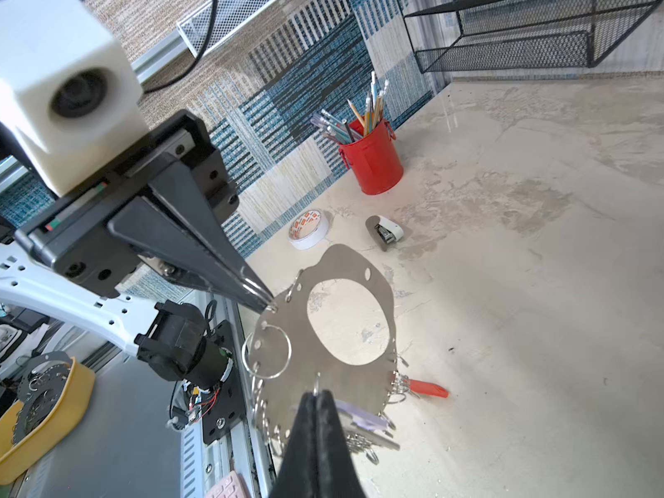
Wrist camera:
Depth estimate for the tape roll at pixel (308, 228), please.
The distance between the lens and the tape roll at pixel (308, 228) is 57.2 centimetres.
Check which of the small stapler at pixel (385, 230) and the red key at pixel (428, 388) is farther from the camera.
In terms of distance to the camera, between the small stapler at pixel (385, 230) and the red key at pixel (428, 388) the larger belongs to the small stapler.
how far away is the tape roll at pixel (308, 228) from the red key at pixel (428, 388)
The estimated distance from the tape roll at pixel (308, 228) to the red key at pixel (428, 388) is 35.3 centimetres.
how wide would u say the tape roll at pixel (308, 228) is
The tape roll at pixel (308, 228) is approximately 8.4 centimetres in width.
